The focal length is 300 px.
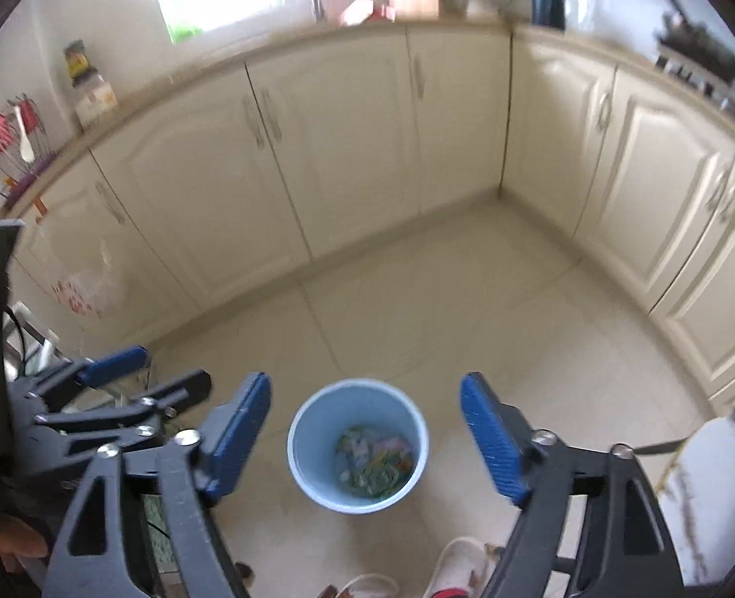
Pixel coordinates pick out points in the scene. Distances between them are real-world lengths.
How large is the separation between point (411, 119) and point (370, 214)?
0.330 meters

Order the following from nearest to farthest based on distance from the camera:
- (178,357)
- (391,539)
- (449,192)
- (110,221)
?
(391,539) < (110,221) < (178,357) < (449,192)

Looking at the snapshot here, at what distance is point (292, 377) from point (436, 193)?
2.508 feet

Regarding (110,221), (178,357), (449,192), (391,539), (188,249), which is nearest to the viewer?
(391,539)

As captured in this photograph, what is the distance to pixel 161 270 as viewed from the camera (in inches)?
28.75

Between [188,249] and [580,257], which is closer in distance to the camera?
[188,249]

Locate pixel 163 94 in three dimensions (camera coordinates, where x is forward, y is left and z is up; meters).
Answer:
(0.430, 0.439, 0.442)

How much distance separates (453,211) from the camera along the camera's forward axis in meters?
1.089

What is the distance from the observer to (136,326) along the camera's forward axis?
2.629 ft

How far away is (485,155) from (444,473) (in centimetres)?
102.3

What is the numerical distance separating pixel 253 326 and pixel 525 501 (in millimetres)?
914

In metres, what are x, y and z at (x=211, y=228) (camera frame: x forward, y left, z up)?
(0.726, 0.421, 0.189)

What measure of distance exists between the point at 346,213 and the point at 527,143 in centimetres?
67.9

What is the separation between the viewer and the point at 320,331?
2.772ft

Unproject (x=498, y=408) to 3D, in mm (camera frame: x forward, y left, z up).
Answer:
(102, -50, -42)

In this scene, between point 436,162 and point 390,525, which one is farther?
point 436,162

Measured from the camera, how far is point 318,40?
0.499 m

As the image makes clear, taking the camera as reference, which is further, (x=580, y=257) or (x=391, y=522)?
(x=580, y=257)

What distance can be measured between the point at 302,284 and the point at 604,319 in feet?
3.186

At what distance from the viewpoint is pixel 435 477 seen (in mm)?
563

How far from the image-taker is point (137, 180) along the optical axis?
1.738 feet

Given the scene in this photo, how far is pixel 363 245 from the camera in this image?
1.014m

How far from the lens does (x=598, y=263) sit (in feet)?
2.611
